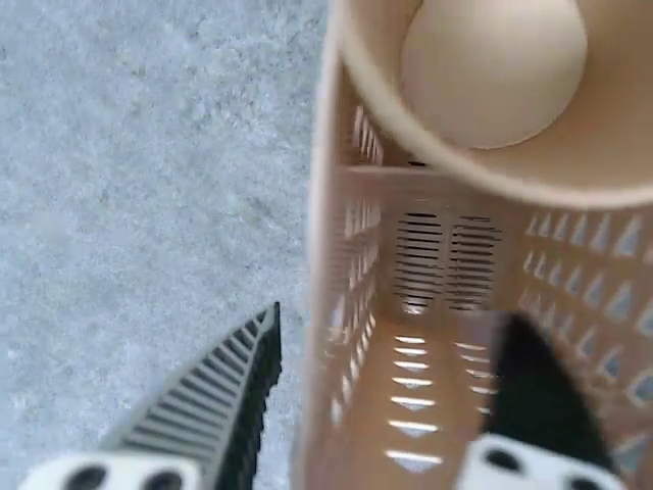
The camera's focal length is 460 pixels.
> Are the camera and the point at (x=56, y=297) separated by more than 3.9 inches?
yes
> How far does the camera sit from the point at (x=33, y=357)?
10.1 inches
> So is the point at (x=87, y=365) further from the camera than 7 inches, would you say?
yes
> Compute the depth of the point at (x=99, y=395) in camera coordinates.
10.0 inches
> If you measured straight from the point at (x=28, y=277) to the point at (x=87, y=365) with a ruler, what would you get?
2.2 inches
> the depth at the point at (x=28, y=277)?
9.7 inches
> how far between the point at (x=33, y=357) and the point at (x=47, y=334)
0.7 inches
